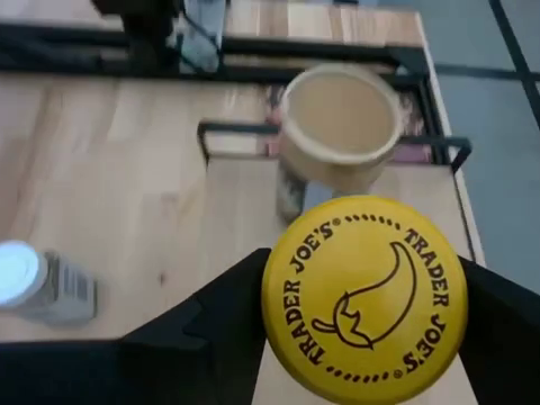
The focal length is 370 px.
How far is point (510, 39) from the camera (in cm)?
180.5
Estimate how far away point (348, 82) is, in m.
0.183
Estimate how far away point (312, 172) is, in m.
0.171
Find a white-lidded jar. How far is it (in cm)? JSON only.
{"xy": [21, 280], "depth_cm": 25.8}
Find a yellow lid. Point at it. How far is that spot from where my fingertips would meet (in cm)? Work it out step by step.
Where the fingertips would meet: at (359, 267), depth ≈ 10.9 cm
Yellow lid: at (366, 298), depth ≈ 8.0 cm
Ahead = object depth − fingertip depth = 8.0 − 10.9 = -2.9 cm
Right of the fingertips ≈ -0.1 cm
Down from the fingertips ≈ 0.2 cm
Straight-line distance = √(ahead² + right² + down²) = √((-2.9)² + (-0.1)² + 0.2²) = 2.9 cm
